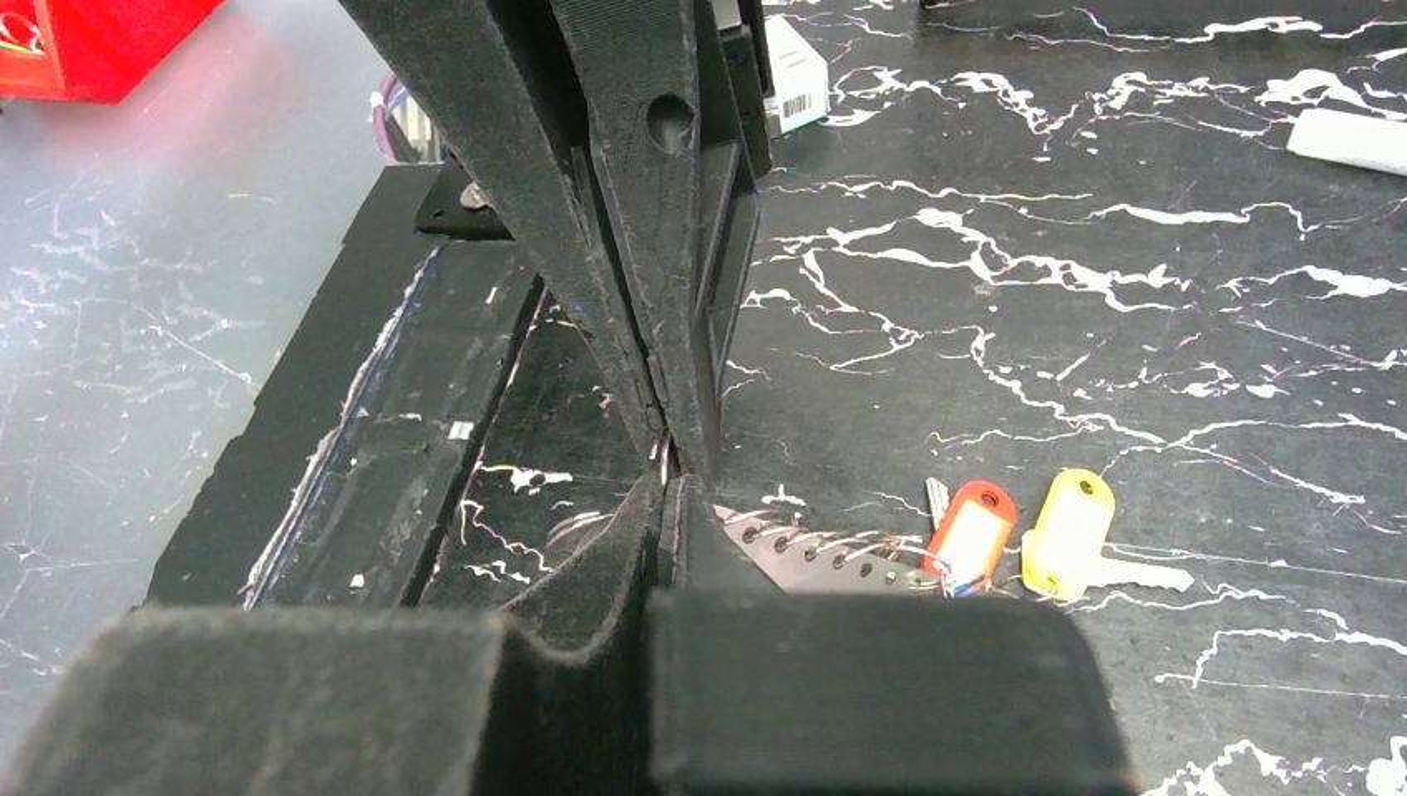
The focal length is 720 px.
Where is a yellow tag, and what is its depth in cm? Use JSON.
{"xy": [1062, 546], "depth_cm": 24.3}
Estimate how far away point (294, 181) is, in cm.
43.9
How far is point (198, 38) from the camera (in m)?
0.564
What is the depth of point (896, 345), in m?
0.305
